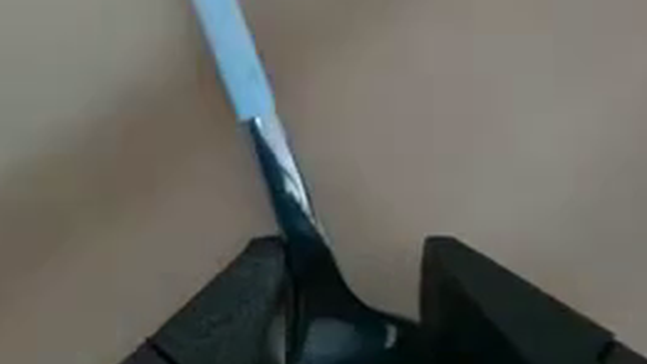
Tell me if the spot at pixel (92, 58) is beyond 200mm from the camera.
No.
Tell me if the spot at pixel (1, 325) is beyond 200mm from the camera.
No.
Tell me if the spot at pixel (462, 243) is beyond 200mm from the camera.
No.
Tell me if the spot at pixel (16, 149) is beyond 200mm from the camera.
No.
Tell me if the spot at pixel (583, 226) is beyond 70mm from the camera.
Yes.
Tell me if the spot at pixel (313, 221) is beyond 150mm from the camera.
No.
